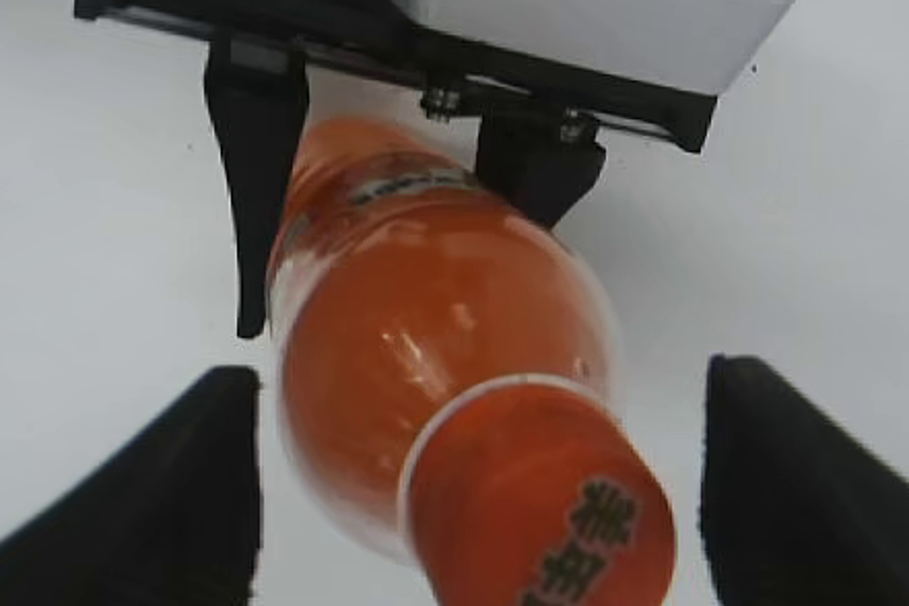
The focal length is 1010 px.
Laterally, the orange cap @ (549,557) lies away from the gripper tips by 0.6 centimeters right.
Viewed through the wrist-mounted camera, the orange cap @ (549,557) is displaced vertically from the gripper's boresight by 0.8 centimeters down.
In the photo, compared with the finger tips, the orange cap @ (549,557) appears lower.
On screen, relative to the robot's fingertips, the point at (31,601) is lower.
